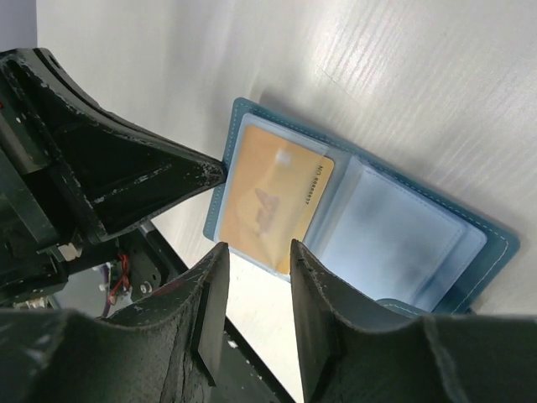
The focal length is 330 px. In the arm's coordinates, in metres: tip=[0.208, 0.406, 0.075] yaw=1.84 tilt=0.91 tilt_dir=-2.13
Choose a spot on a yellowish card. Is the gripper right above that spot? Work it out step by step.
Yellowish card: at (280, 178)
Spot straight below the gripper: (323, 222)
Offset right in the image ~ -0.023 m
Offset up in the image ~ 0.024 m
Image right, in the arm's axes = (cos(yaw), sin(yaw)) = (cos(1.84), sin(1.84)) = (-0.266, 0.964)
Image up, in the arm's axes = (-sin(yaw), cos(yaw)) = (-0.964, -0.266)
Move = offset right * image right + offset up * image up = -0.023 * (-0.266, 0.964) + 0.024 * (-0.964, -0.266) = (-0.017, -0.029) m
Target = tip + move = (0.208, 0.406) + (-0.017, -0.029) = (0.191, 0.377) m
Length of the move = sqrt((-0.017)**2 + (-0.029)**2) = 0.034 m
Lined up (within 0.02 m)? 0.034 >= 0.02, so no
